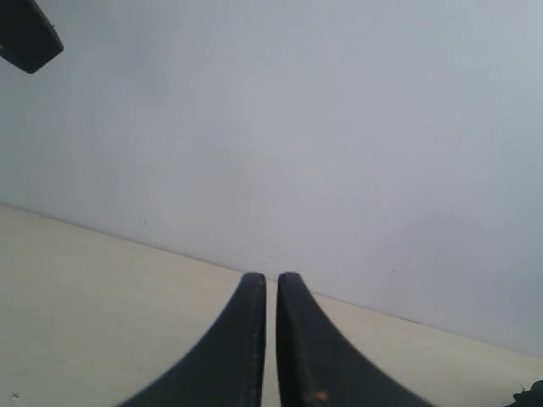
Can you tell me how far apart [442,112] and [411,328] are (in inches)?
13.93

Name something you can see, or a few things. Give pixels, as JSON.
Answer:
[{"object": "black block", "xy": [26, 33]}]

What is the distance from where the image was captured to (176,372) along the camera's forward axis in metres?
0.07

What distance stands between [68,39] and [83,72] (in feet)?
0.19

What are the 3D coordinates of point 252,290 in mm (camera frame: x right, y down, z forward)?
(-4, 25, 102)

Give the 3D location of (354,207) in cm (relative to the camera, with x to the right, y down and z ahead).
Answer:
(13.9, 3.4, 69.1)

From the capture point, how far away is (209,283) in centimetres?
71.1

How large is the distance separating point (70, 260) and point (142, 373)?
0.29 m

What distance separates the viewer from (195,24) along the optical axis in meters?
0.67

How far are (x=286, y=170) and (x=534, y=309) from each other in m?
0.45

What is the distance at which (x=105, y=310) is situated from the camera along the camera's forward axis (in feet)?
1.93

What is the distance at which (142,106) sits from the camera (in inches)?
28.80

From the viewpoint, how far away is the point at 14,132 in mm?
808

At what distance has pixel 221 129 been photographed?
710 millimetres

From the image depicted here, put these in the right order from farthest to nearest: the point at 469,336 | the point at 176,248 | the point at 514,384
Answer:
the point at 176,248 → the point at 469,336 → the point at 514,384

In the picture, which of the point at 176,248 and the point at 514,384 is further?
the point at 176,248

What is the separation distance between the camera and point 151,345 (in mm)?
537

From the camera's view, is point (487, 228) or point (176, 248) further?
point (176, 248)
